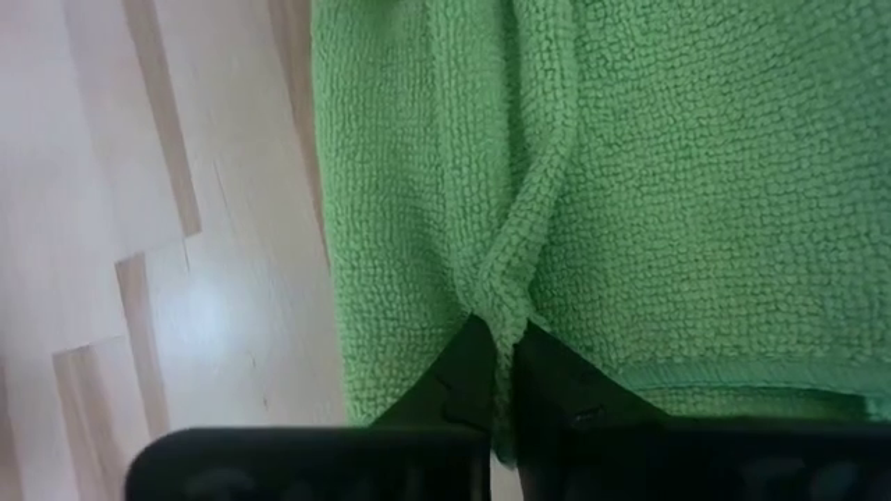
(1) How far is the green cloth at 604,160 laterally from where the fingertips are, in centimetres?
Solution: To be in line with the green cloth at 604,160, the fingertips should slide 2.6 cm right.
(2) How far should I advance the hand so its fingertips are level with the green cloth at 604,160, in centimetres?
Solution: The remaining forward travel before the fingers are even with the green cloth at 604,160 is 1.0 cm.
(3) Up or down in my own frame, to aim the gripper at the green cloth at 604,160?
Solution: To aim directly at the green cloth at 604,160, the end effector must shift, in its own frame, up.
